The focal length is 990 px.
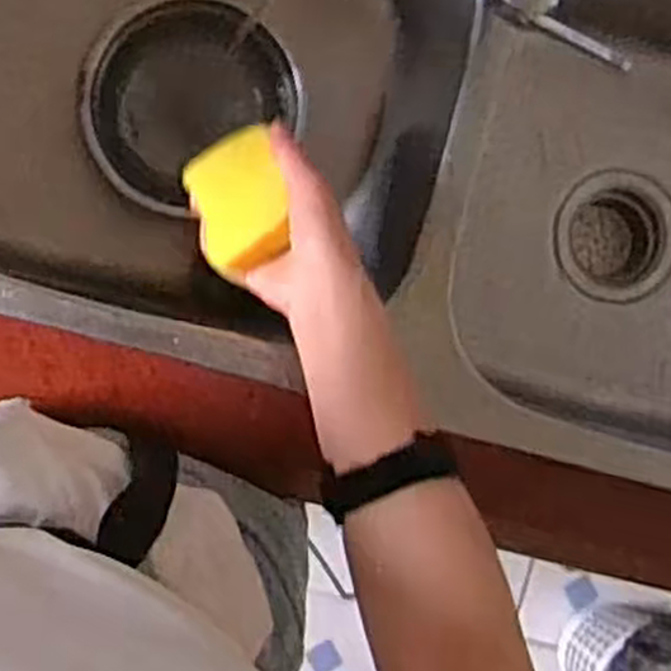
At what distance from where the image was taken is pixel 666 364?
89.2 centimetres

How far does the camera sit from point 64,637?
0.323 metres

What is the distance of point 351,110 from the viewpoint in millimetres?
782

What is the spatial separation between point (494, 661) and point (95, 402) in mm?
291

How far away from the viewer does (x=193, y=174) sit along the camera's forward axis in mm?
639

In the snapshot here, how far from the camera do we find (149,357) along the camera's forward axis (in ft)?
2.032

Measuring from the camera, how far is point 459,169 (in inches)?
25.98

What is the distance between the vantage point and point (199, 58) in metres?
0.739

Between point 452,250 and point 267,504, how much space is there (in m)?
0.206

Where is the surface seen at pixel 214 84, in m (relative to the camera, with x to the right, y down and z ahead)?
(-0.093, -0.193, 0.748)

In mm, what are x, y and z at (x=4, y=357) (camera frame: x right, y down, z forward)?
(-208, 14, 608)

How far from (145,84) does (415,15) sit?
0.210 m

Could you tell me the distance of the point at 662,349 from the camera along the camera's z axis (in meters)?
0.897

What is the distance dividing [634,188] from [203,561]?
0.534m

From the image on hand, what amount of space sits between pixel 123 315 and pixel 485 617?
282mm

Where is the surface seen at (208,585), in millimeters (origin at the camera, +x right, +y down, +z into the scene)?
(-62, 119, 477)

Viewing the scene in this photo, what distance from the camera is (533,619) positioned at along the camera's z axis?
1.588 metres

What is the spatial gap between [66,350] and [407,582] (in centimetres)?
25.9
